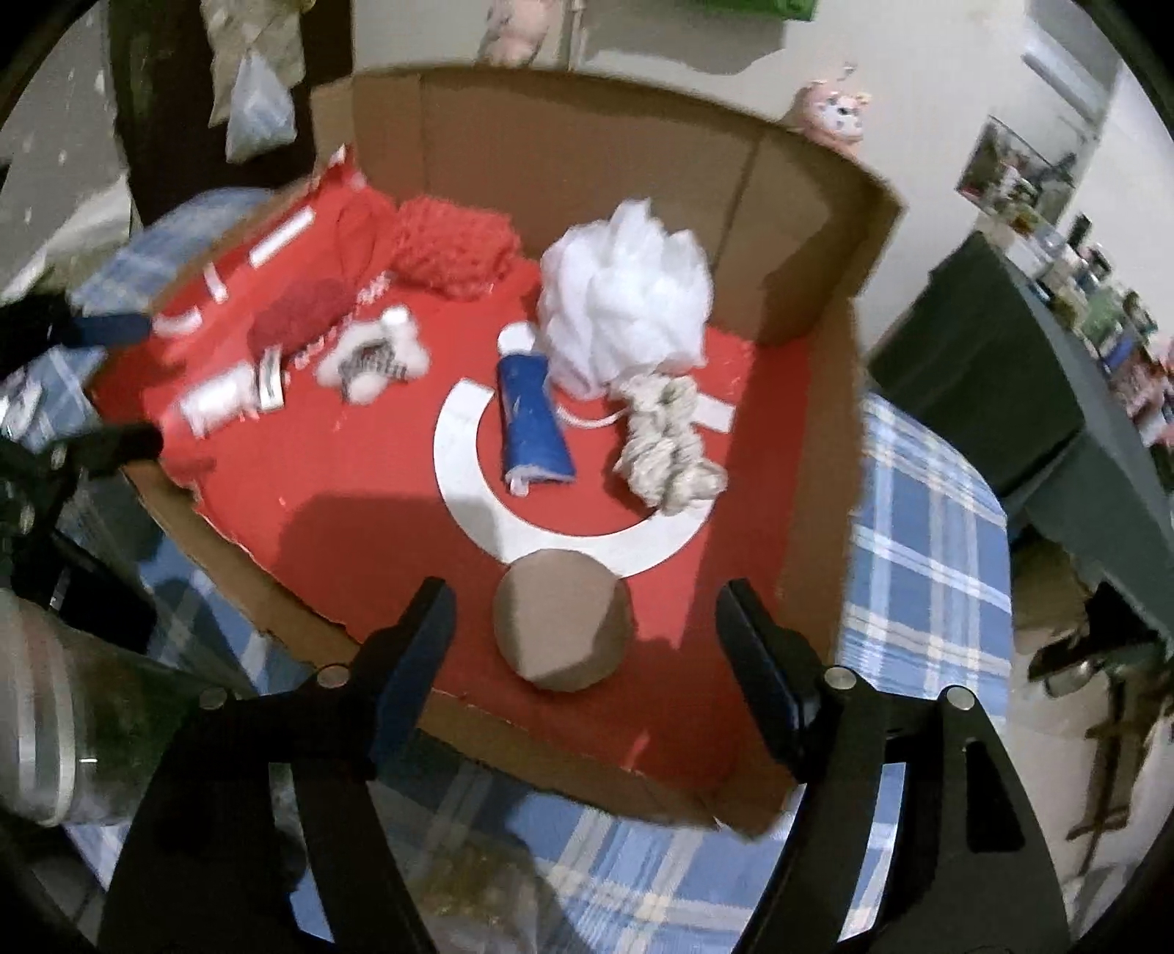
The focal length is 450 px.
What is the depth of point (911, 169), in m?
0.64
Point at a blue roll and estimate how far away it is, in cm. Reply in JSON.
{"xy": [532, 424], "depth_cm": 19.5}
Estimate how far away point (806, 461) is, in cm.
18.2
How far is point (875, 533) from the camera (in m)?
0.21
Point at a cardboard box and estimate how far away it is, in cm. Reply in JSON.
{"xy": [822, 470], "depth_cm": 15.9}
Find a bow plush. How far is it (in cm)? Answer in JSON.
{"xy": [373, 357], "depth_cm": 20.7}
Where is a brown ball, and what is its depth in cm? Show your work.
Location: (563, 619)
Edge pixels: (492, 621), (633, 621)
Apparent size = 633 − 492 = 141 px
Physical size ≈ 5.3 cm
Distance from the camera = focal length × physical size / apparent size = 450 × 5.3 / 141 = 16.9 cm
